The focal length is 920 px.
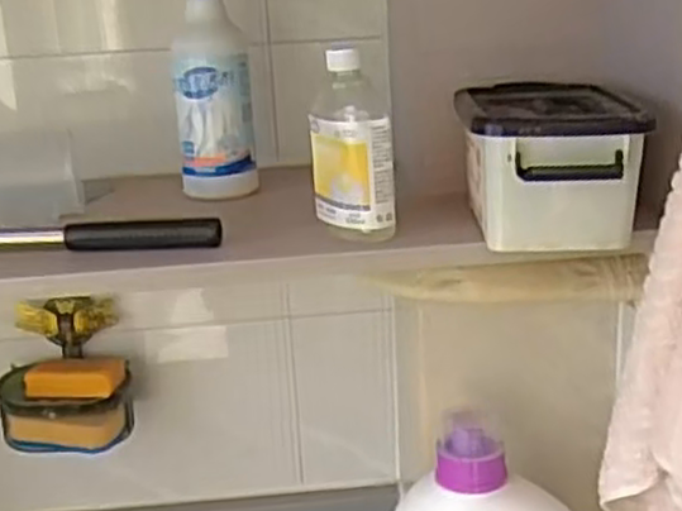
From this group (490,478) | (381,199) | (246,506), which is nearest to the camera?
(381,199)

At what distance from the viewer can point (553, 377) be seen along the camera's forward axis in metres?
0.882

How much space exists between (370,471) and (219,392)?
0.651 feet

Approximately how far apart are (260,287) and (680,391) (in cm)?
55.0

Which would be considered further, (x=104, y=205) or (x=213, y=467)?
(x=213, y=467)

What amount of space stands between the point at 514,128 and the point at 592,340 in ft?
1.119

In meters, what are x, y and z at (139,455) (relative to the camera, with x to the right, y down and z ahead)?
(-0.233, 0.232, 1.071)

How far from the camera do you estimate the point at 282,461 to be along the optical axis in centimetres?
107.5

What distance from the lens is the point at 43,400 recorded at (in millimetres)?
918

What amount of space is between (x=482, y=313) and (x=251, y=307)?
0.924ft

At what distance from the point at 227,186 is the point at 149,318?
0.265 metres

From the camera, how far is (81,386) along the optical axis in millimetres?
915

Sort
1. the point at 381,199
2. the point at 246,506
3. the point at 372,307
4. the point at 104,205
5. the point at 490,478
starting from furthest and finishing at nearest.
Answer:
1. the point at 246,506
2. the point at 372,307
3. the point at 104,205
4. the point at 490,478
5. the point at 381,199

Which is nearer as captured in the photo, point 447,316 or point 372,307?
point 447,316

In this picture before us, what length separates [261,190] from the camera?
0.860 m

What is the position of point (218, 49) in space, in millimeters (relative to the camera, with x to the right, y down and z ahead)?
(-107, -179, 805)

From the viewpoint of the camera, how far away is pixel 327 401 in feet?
3.449

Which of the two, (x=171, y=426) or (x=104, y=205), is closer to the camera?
(x=104, y=205)

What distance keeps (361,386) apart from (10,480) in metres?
0.403

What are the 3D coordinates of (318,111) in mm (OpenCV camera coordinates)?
(-17, -106, 683)

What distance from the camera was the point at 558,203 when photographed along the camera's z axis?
61.6cm

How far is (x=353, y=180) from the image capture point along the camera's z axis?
25.84 inches

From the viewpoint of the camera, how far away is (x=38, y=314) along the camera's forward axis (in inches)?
37.80
